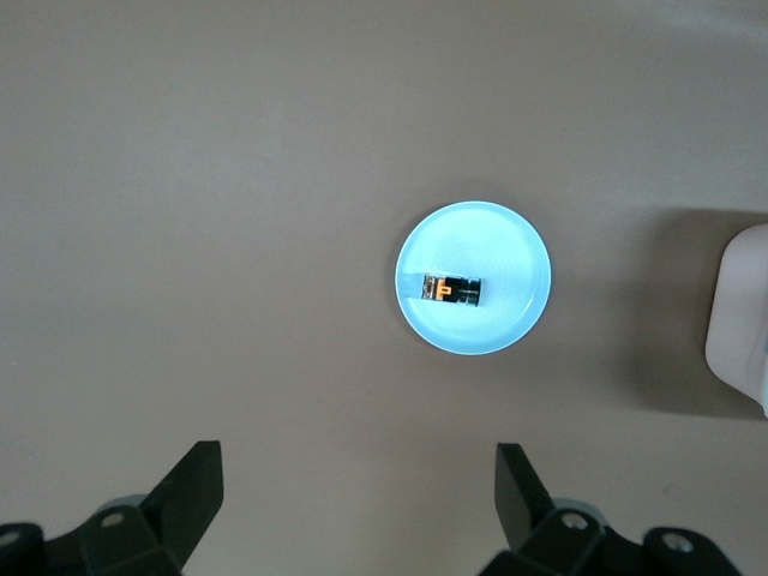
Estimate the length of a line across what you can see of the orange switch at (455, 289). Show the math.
Physical span ≈ 6.4 cm
Edge pixels: (424, 285), (479, 293)
Span in pixels = √((479 - 424)² + (293 - 285)²) = 56 px
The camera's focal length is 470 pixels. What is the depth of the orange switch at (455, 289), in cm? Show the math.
Depth = focal length · physical span / span in pixels = 470 · 6.4 / 56 = 53.7 cm
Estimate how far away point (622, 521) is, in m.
0.619
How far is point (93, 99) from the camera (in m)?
0.561
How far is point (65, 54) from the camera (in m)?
0.554
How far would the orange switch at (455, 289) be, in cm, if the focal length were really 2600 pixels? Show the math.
Depth = focal length · physical span / span in pixels = 2600 · 6.4 / 56 = 297.1 cm
